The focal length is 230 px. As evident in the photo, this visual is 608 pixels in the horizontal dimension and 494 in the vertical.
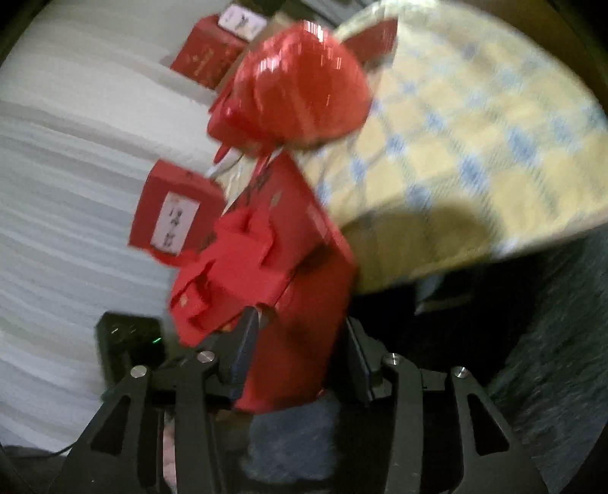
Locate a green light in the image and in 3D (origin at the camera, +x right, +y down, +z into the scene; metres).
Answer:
(157, 341), at (-0.163, 0.104, 0.222)

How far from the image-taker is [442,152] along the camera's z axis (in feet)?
0.307

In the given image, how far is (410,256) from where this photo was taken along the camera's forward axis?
9.5 cm

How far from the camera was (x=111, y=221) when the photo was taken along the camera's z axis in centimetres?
50.0

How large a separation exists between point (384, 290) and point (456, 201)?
53mm

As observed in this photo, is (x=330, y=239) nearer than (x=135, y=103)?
Yes

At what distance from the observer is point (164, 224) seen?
0.948ft

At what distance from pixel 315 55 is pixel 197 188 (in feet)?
0.786

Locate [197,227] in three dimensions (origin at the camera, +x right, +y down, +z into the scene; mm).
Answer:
(-145, -35, 315)

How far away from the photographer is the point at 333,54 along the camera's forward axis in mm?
111

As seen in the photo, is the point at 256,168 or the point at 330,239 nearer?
the point at 330,239

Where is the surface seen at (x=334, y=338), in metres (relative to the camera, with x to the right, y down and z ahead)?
(0.018, 0.043, 0.108)

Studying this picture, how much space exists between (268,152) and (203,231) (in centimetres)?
15.7

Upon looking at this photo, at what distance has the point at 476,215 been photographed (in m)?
0.074

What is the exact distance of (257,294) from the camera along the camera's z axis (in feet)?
0.482

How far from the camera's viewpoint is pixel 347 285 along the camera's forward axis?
0.112m

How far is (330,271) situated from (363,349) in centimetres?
4.8

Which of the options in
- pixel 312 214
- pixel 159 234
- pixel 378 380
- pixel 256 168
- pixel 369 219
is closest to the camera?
pixel 378 380
